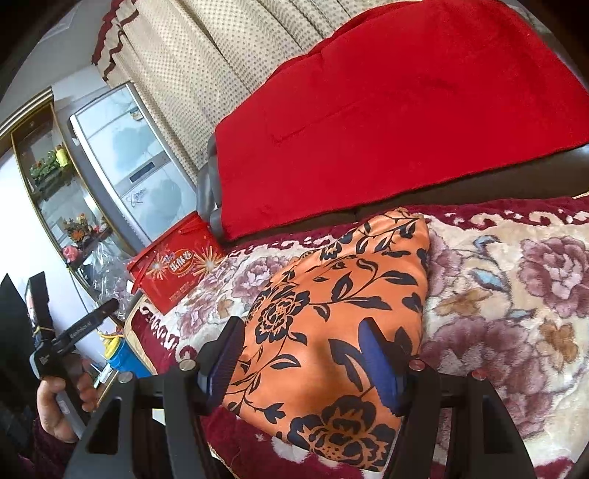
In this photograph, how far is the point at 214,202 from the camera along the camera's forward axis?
3.511 ft

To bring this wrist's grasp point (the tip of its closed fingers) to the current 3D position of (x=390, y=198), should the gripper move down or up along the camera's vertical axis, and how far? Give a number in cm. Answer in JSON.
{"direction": "up", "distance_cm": 16.1}

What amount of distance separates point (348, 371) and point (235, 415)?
18.7cm

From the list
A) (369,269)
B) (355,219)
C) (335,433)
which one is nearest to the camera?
(335,433)

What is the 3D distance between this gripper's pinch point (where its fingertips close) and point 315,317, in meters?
0.079

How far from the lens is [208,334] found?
1.286 feet

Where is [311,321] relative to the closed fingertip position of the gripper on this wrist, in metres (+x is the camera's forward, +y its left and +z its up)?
(0.073, -0.011, -0.023)

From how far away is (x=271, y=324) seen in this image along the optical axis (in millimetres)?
245

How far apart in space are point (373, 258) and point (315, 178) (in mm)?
389

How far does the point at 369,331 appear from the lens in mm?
105

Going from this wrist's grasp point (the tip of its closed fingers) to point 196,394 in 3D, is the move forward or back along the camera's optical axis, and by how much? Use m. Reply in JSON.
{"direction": "back", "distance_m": 0.065}

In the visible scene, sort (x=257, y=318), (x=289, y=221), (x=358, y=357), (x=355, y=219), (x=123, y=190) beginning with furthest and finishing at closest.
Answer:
1. (x=123, y=190)
2. (x=289, y=221)
3. (x=355, y=219)
4. (x=257, y=318)
5. (x=358, y=357)

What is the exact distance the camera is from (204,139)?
112.8 cm

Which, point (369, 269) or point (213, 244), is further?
point (213, 244)

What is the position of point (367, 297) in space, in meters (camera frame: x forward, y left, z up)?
(0.192, -0.060, -0.035)

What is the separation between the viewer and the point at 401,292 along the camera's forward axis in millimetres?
184

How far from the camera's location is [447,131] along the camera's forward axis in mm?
326

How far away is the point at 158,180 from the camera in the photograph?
1202 mm

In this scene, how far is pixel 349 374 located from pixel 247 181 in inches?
28.39

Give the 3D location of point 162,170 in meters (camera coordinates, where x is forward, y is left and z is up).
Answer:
(1.216, 0.888, 0.564)

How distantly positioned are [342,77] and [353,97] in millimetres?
80

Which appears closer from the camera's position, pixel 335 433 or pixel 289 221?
pixel 335 433

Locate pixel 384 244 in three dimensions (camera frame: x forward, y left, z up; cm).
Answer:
(25.1, -9.9, 1.4)

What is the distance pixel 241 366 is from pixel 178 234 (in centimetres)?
57.4

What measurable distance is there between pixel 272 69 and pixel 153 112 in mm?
962

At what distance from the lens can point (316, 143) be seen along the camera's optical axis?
54.3cm
